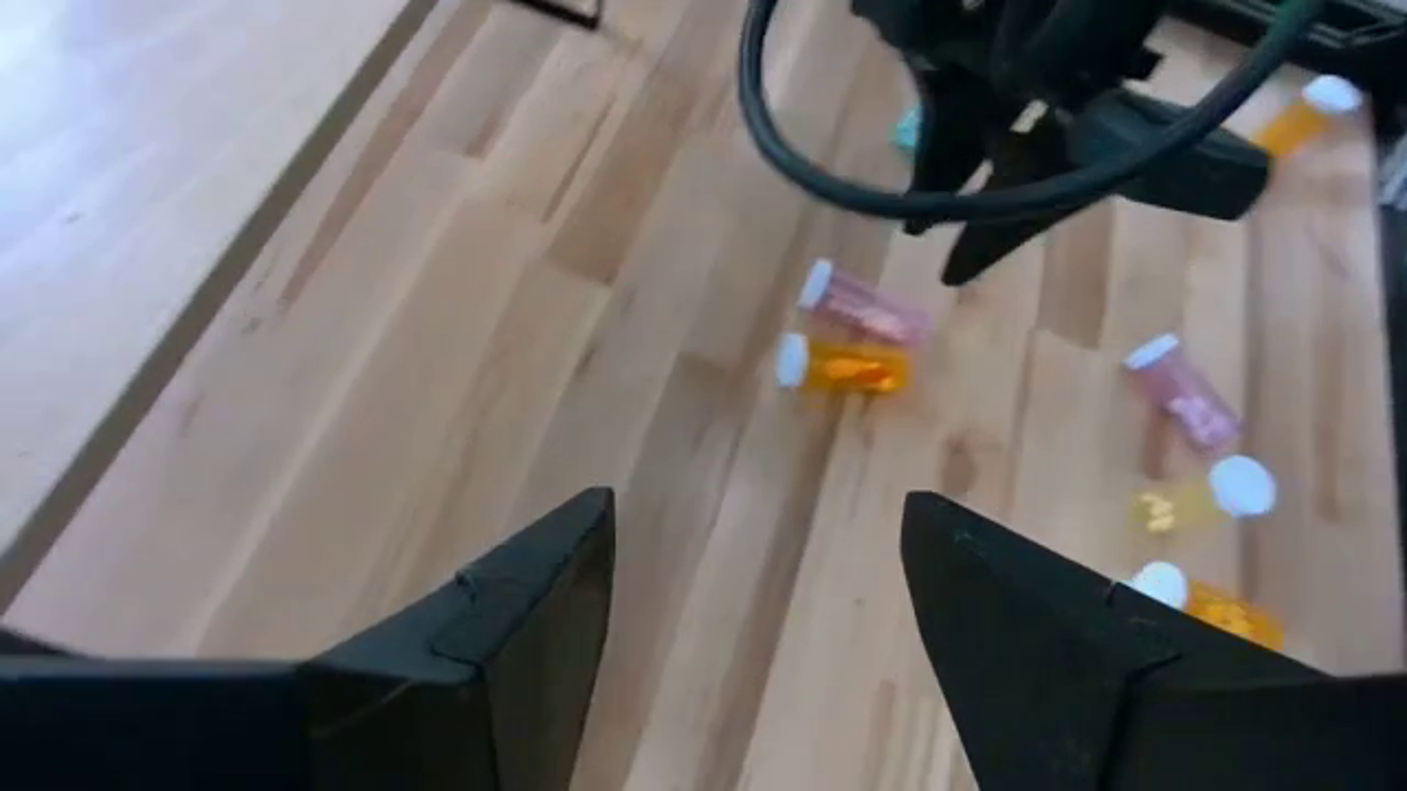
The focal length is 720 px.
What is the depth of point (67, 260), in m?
0.179
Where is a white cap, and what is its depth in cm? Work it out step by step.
Position in the image: (1243, 482)
Edges: (1212, 485), (1276, 485)
Apparent size = 1276 − 1212 = 64 px
True size ≈ 2.8 cm
Distance = focal length × true size / apparent size = 720 × 2.8 / 64 = 31.5 cm
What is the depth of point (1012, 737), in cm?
7.8
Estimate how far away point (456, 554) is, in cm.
31.1
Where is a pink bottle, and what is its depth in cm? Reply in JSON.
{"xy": [838, 295], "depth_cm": 38.4}
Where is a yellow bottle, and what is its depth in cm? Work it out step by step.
Position in the image: (818, 365)
Edges: (777, 360), (908, 367)
Apparent size = √((908 − 777)² + (367 − 360)²) = 131 px
True size ≈ 6.9 cm
Distance = focal length × true size / apparent size = 720 × 6.9 / 131 = 37.9 cm
